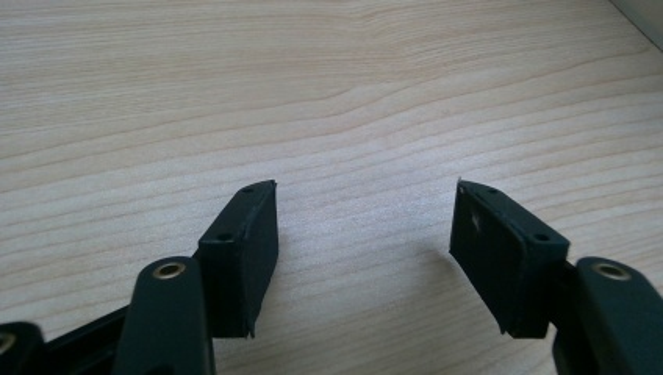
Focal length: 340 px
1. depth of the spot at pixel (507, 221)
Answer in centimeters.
Roughly 7.2 centimeters from the viewpoint.
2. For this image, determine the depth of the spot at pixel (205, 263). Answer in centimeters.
Close to 6.7 centimeters.
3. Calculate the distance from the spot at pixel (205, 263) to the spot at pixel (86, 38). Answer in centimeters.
14.9 centimeters
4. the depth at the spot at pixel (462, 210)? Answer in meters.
I'd estimate 0.089 meters.
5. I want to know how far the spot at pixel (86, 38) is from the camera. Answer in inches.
6.1 inches.
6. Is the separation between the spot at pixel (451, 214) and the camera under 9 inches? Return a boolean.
True
